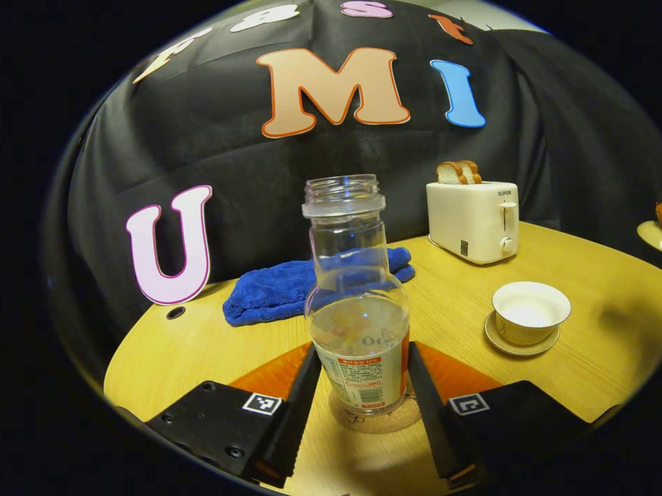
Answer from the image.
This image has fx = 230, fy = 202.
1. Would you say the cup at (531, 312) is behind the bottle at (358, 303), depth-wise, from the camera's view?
Yep
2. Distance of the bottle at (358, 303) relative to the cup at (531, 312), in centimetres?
It comes to 20.6 centimetres.
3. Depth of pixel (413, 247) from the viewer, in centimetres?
Around 49.0 centimetres.
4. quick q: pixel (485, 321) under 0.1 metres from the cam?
Nope
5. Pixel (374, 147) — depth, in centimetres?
Approximately 45.3 centimetres.
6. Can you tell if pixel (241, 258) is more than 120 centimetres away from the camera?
Nope
